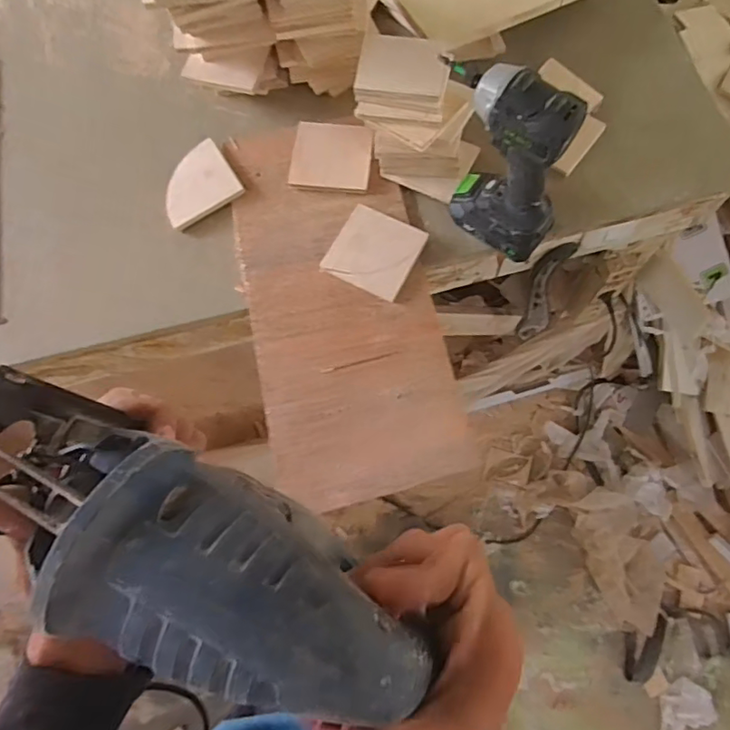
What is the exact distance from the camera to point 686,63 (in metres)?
0.711

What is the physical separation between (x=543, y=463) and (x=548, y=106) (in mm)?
1034

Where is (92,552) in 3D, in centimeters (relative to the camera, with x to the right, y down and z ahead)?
(-9.2, 6.4, 21.7)

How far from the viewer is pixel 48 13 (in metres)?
0.825

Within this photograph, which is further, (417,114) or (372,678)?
(417,114)

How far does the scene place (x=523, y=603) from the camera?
4.125 ft

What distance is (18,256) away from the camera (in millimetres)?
733

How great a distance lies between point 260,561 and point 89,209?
0.652 meters

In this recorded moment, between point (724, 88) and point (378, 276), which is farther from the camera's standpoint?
point (724, 88)

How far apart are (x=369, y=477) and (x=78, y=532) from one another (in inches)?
16.68

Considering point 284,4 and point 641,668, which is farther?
point 641,668

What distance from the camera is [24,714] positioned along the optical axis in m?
0.332

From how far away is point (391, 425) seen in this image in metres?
0.630

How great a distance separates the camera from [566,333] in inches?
45.72

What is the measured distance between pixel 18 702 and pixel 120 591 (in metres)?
0.174

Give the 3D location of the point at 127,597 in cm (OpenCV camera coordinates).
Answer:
(-8.0, 7.9, 21.7)

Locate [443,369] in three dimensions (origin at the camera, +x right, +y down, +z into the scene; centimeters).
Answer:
(9.5, 0.2, 63.7)

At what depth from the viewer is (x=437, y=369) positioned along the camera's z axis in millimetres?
638

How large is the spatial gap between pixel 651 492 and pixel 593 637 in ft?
1.123

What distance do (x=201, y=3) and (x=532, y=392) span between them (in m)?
1.076

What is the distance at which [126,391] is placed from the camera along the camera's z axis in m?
0.320

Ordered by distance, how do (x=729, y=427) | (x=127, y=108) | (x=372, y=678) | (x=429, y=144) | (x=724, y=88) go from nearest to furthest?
1. (x=372, y=678)
2. (x=429, y=144)
3. (x=127, y=108)
4. (x=724, y=88)
5. (x=729, y=427)

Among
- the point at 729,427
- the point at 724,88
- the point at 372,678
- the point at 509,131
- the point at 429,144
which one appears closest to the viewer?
the point at 372,678
